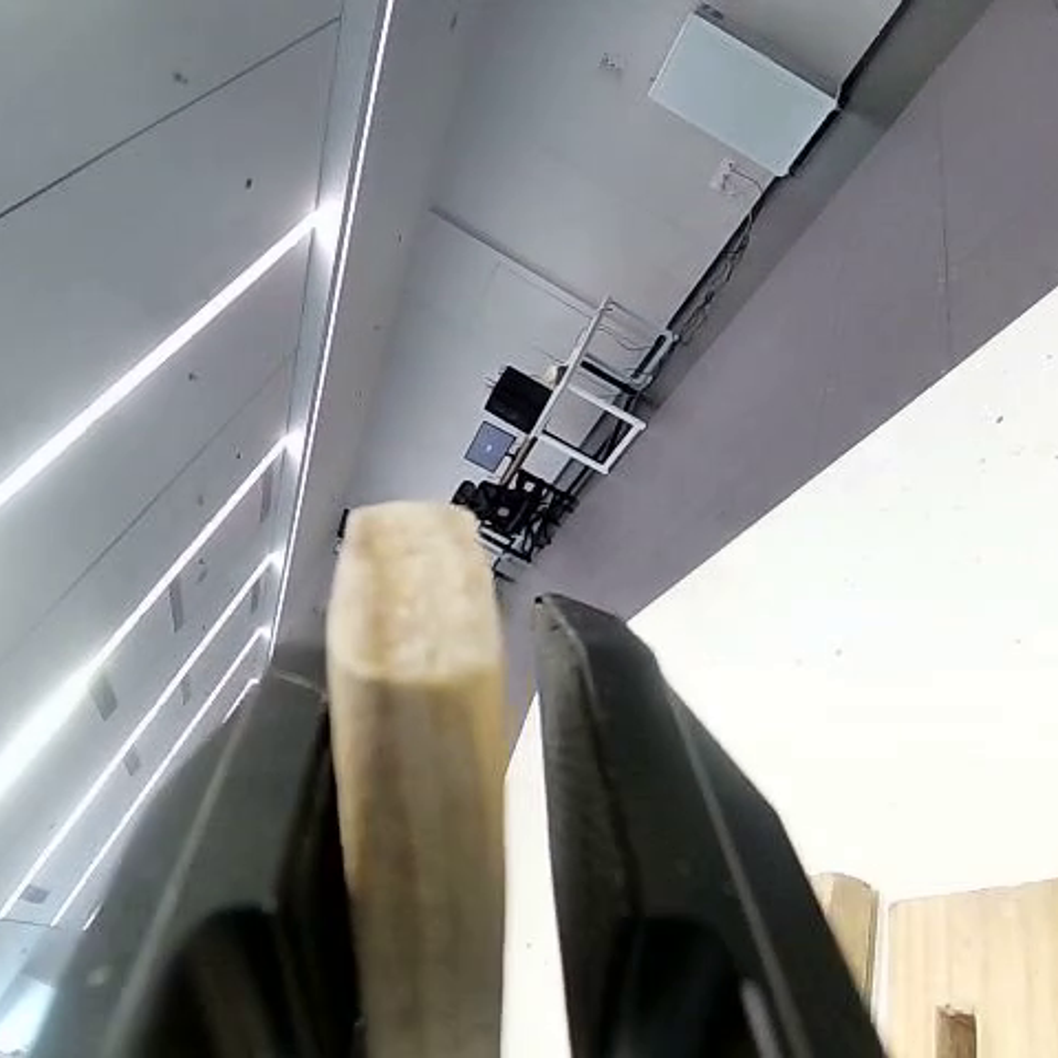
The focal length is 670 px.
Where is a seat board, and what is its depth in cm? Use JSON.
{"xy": [1048, 959], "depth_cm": 16.3}
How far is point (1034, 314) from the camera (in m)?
0.342
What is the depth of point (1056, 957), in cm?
16.1
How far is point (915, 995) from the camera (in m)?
0.189
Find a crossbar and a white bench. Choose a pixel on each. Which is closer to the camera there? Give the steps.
Crossbar: at (413, 796), depth ≈ 6.2 cm
White bench: at (915, 664), depth ≈ 29.3 cm
Depths: 6.2 < 29.3
Closer to the camera: crossbar
